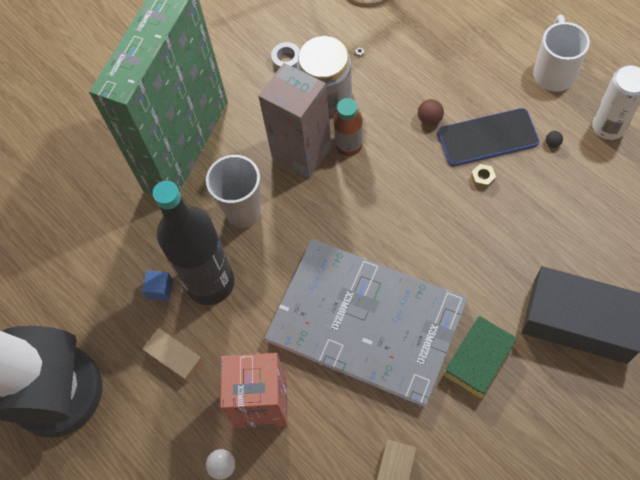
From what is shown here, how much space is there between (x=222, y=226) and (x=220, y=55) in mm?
327

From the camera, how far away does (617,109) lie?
1251mm

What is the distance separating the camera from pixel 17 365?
105.0 centimetres

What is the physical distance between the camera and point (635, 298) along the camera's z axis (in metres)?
1.160

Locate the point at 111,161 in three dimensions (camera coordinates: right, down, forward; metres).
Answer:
(-0.343, -0.129, 1.368)

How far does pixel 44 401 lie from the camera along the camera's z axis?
42.31 inches

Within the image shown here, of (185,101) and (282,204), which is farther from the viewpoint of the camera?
(282,204)

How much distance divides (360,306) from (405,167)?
0.255m

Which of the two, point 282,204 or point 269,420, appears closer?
point 269,420

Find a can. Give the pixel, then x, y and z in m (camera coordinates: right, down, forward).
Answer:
(618, 104), at (0.445, -0.202, 1.241)

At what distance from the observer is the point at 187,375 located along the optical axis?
1192mm

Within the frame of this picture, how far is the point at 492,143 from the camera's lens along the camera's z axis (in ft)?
4.370

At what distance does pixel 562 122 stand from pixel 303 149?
43.2 centimetres

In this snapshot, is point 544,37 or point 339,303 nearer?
point 339,303

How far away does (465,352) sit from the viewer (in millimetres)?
1173

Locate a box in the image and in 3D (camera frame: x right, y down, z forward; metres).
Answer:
[162,91], at (-0.219, -0.206, 1.155)

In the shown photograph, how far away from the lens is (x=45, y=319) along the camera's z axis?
126.2 cm

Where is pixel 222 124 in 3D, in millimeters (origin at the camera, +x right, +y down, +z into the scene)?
(-162, -192, 1385)

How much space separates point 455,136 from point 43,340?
69.9cm
